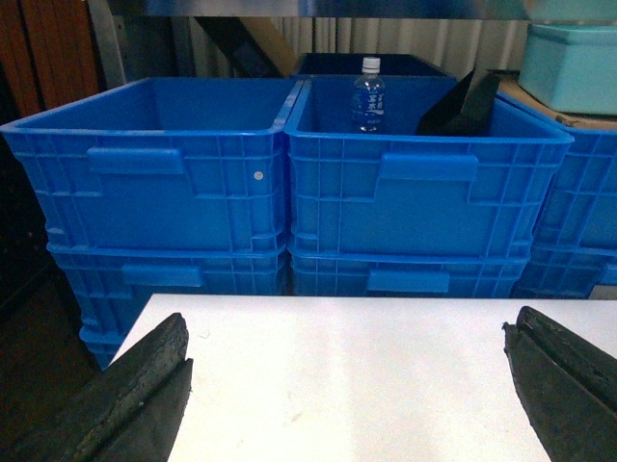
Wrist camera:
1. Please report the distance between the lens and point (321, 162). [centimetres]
Around 43.3 centimetres
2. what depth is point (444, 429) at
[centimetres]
Around 34.8 centimetres
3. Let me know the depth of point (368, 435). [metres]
Around 0.342 metres
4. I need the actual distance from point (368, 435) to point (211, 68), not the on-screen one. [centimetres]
Around 122.6 centimetres
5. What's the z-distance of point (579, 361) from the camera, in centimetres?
Around 8.0 centimetres
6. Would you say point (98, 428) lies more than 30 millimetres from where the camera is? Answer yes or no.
Yes
